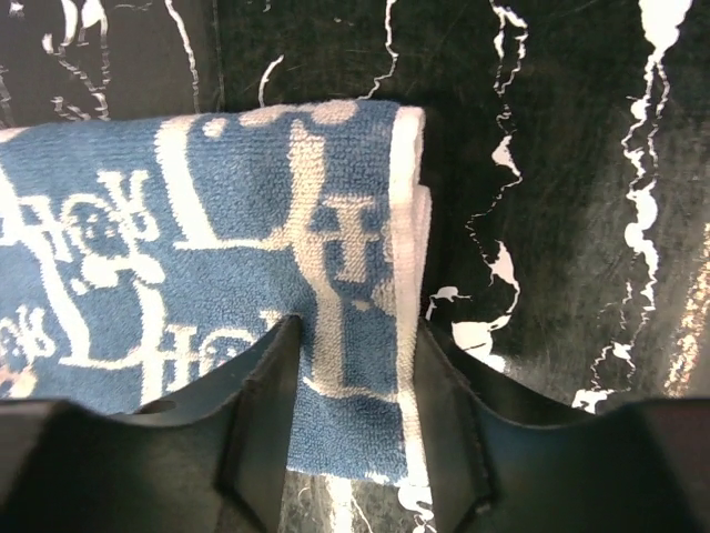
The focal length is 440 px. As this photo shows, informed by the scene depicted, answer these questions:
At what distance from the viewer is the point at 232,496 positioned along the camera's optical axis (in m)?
0.069

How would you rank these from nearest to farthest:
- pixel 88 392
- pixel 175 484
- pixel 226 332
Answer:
1. pixel 175 484
2. pixel 226 332
3. pixel 88 392

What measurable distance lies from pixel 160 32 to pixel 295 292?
0.098 metres

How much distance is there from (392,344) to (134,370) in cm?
10.9

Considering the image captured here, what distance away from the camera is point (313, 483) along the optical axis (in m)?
0.194

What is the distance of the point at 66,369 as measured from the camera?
0.601 ft

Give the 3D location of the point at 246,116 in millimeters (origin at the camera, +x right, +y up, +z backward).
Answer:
(-33, 45, -127)

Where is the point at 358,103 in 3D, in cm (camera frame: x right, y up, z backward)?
(0.0, 4.7, -12.1)

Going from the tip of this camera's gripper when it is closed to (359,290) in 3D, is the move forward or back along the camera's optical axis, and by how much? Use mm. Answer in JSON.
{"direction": "back", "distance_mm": 19}

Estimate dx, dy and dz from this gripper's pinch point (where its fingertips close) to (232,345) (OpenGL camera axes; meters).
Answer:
(-0.044, -0.008, -0.008)

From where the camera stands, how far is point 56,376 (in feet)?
0.609

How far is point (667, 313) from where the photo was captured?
5.02 inches

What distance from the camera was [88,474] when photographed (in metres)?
0.038

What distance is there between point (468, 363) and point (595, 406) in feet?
0.239

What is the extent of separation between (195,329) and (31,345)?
86 millimetres

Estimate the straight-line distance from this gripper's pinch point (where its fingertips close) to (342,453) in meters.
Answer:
0.045

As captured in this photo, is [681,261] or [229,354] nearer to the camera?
[681,261]

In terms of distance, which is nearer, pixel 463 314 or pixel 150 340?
pixel 463 314

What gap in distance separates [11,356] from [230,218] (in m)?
0.139

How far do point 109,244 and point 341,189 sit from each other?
90 millimetres

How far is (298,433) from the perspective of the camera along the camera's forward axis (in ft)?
0.509

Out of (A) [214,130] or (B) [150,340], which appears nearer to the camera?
(A) [214,130]

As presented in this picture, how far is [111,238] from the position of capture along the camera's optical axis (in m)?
0.150

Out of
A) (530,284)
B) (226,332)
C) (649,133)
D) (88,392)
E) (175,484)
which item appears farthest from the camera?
(88,392)

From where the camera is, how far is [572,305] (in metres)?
0.134

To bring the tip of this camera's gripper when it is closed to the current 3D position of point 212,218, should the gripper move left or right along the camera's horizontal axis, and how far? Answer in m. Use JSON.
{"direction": "left", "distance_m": 0.044}

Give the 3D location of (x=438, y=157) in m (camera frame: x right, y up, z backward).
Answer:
(0.024, 0.034, -0.131)
